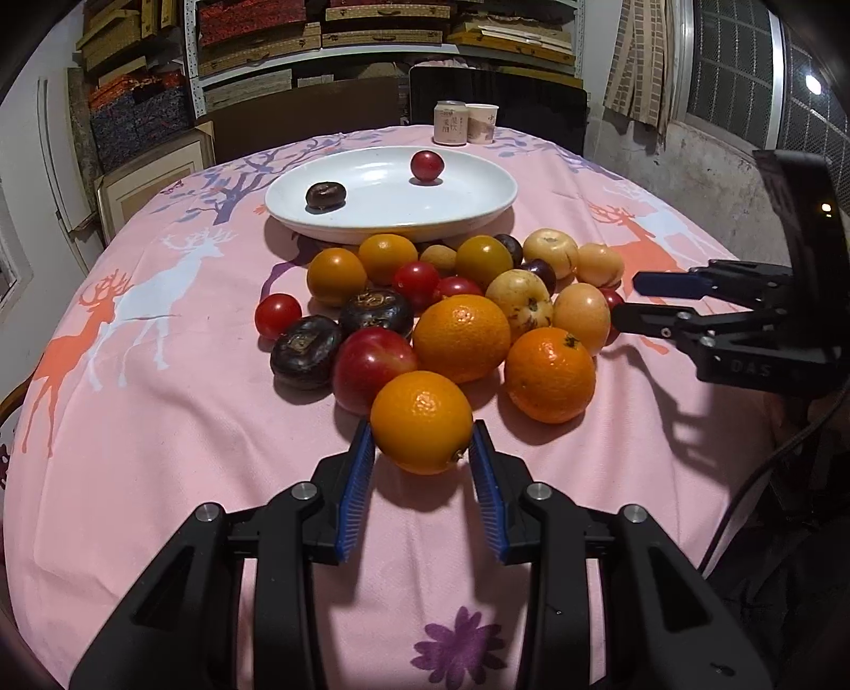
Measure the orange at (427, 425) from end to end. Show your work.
Actual size ≈ 3.5 cm
Endpoints: (383, 387), (461, 455)
Size in pixels = √((461 - 383)² + (455 - 387)²) = 103 px
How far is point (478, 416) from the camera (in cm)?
15.4
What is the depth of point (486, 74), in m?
1.054
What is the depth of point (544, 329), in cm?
14.4
